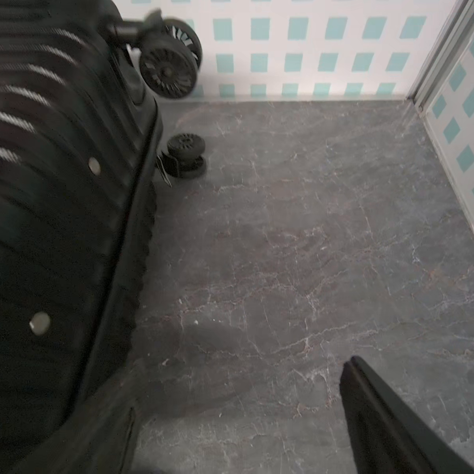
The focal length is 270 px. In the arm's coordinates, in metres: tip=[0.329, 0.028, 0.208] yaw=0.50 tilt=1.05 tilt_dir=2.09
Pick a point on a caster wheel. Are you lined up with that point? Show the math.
Caster wheel: at (166, 60)
Where the gripper would land if lowered vertically: (248, 407)
Gap right in the image: about -0.074 m
Gap up in the image: about 0.241 m
Image right, in the arm's axes = (cos(yaw), sin(yaw)) = (cos(0.50), sin(0.50)) = (0.878, 0.479)
Image up, in the arm's axes = (-sin(yaw), cos(yaw)) = (-0.479, 0.878)
Move = gap right * image right + gap up * image up = -0.074 * (0.878, 0.479) + 0.241 * (-0.479, 0.878) = (-0.180, 0.176) m
Target = tip + move = (0.329, 0.028) + (-0.180, 0.176) = (0.149, 0.204) m
Distance to move = sqrt((-0.180)^2 + 0.176^2) = 0.252 m
Lined up (within 0.02 m)? 0.252 >= 0.02, so no
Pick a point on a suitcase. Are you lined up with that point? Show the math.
Suitcase: at (16, 130)
Where the gripper would land if lowered vertically: (248, 407)
Gap right in the image: about -0.132 m
Gap up in the image: about 0.115 m
Image right, in the arm's axes = (cos(yaw), sin(yaw)) = (cos(0.50), sin(0.50)) = (0.878, 0.479)
Image up, in the arm's axes = (-sin(yaw), cos(yaw)) = (-0.479, 0.878)
Move = gap right * image right + gap up * image up = -0.132 * (0.878, 0.479) + 0.115 * (-0.479, 0.878) = (-0.171, 0.038) m
Target = tip + move = (0.329, 0.028) + (-0.171, 0.038) = (0.158, 0.066) m
Distance to move = sqrt((-0.171)^2 + 0.038^2) = 0.175 m
Lined up (within 0.02 m)? 0.175 >= 0.02, so no
